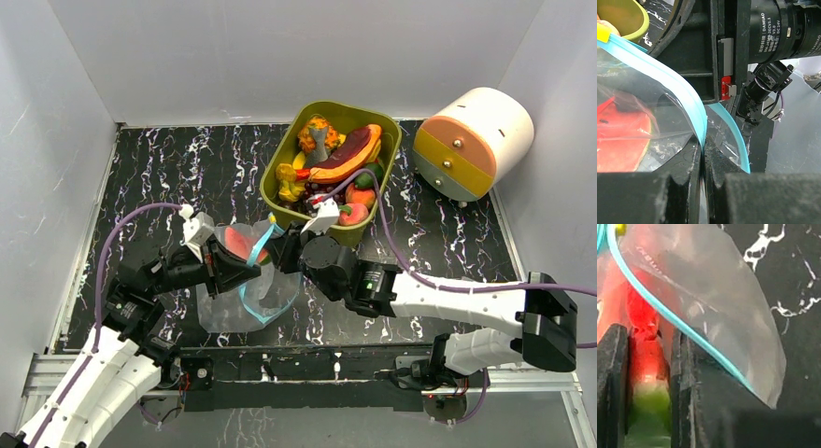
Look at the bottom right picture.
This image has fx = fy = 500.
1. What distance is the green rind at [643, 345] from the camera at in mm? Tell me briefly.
Depth: 128 mm.
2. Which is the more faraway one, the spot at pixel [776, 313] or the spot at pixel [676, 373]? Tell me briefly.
The more distant is the spot at pixel [776, 313].
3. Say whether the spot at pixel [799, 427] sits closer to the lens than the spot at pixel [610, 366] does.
yes
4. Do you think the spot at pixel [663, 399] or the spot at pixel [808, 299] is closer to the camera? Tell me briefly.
The spot at pixel [663, 399] is nearer.
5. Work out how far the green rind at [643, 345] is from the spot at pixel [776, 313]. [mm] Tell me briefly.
Estimated: 259 mm.
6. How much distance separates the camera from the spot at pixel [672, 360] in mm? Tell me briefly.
About 121 mm from the camera.
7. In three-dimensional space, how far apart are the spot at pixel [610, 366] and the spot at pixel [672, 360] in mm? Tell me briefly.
18 mm
